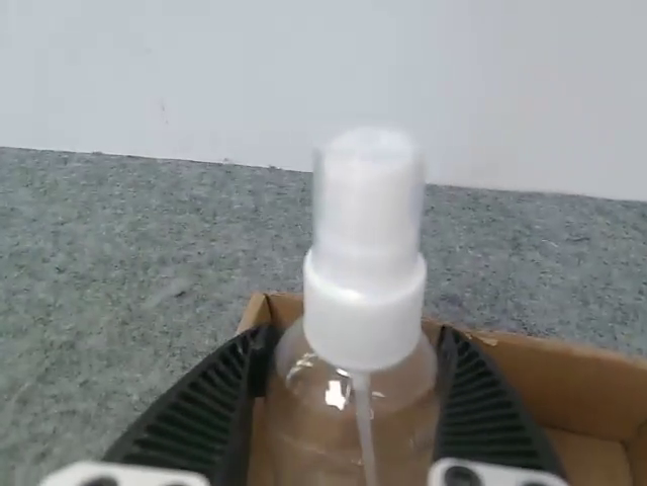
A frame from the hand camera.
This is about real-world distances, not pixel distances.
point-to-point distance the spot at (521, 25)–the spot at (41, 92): 424 mm
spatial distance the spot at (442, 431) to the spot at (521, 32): 335 mm
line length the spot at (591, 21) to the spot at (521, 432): 337 mm
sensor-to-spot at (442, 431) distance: 85 mm
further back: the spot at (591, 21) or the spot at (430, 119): The spot at (430, 119)
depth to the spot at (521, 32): 335 mm
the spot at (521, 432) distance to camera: 88 mm
